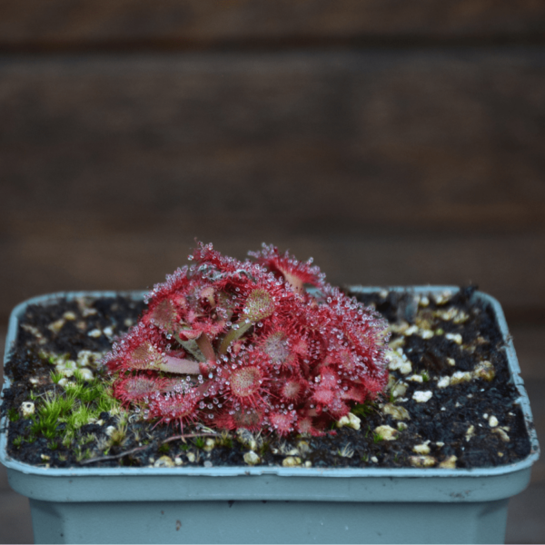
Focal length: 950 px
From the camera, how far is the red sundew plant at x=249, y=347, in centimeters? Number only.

15.4

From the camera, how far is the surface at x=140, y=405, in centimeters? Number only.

16.0

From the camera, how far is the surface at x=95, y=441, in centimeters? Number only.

15.3

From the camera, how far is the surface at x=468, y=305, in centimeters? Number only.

19.2

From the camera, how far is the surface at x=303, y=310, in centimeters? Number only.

15.7

